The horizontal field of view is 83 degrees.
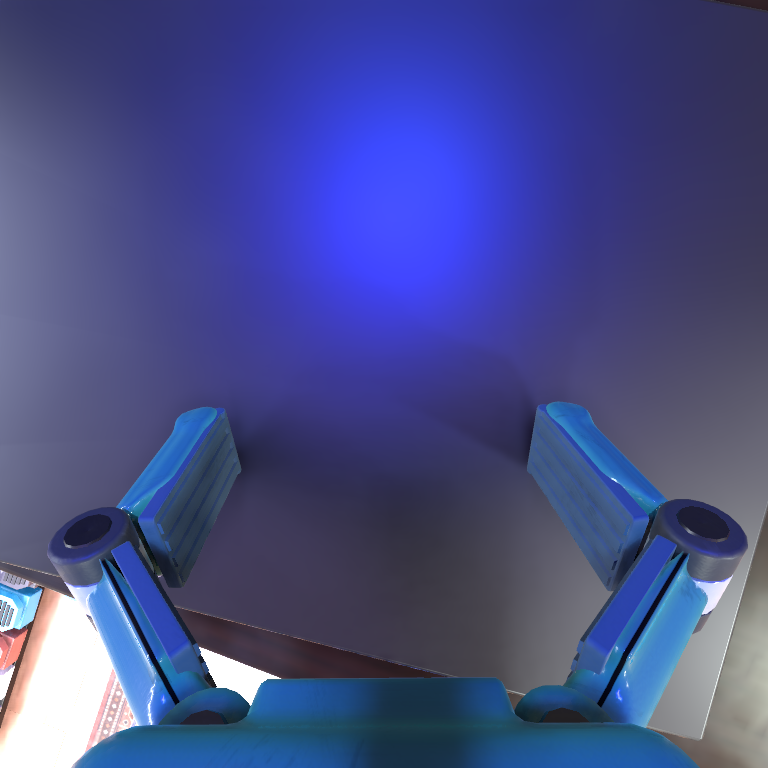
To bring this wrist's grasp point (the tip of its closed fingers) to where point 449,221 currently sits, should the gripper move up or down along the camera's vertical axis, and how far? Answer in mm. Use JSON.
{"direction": "up", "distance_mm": 66}

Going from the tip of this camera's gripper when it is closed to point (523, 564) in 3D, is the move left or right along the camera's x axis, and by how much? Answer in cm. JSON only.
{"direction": "right", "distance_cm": 4.4}

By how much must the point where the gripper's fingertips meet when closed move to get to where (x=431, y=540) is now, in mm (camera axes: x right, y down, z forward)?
(14, 35, 5)

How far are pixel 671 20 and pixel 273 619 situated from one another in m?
0.23

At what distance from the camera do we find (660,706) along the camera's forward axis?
5.48 inches

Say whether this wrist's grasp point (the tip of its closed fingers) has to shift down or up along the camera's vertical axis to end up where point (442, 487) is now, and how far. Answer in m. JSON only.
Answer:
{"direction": "down", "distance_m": 0.018}

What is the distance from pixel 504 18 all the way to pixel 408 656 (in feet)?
0.67

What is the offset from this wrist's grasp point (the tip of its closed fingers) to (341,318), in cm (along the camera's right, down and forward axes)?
(-1.5, -3.7, 0.3)

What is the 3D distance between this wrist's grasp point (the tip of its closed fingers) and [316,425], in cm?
2.4

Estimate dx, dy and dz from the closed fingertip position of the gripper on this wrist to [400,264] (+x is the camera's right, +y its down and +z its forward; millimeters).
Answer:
(4, -53, 2)

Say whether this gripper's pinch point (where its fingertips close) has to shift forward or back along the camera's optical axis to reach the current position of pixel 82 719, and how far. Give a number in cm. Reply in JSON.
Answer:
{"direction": "forward", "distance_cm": 81.8}

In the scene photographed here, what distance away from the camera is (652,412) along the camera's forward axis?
0.14 m

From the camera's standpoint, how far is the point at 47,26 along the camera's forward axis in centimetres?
13.9

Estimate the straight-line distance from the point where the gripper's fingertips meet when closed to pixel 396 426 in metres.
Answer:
0.005

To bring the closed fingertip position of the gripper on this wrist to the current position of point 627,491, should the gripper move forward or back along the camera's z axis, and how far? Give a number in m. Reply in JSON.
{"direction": "back", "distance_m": 0.040}

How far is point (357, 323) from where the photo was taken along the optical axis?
13.9 cm

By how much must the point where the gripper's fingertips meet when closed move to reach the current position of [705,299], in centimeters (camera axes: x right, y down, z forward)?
(9.7, -4.1, -0.3)

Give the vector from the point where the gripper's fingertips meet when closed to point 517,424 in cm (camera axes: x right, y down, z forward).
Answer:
(4.1, -0.3, 0.2)

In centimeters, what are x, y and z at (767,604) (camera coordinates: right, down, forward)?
(13.5, 7.8, 15.3)

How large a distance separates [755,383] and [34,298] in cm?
23.2
